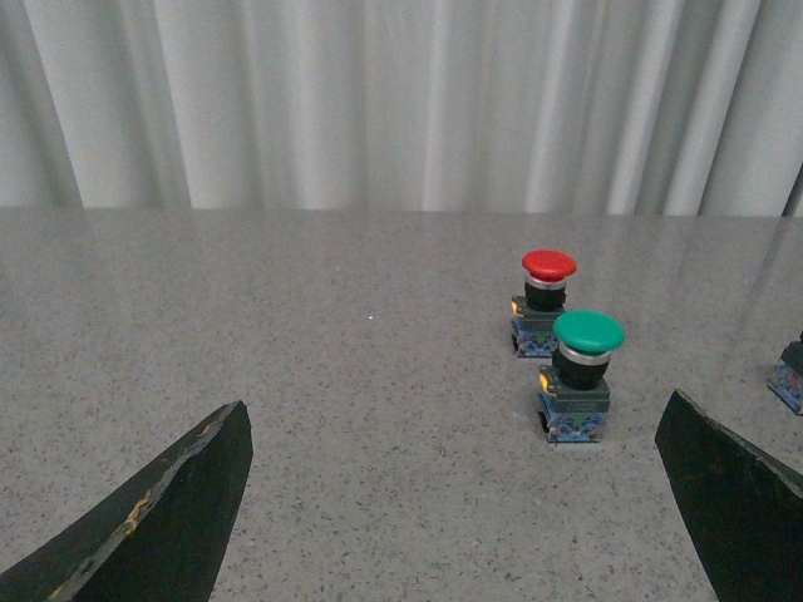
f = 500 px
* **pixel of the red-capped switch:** x=546, y=302
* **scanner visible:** N
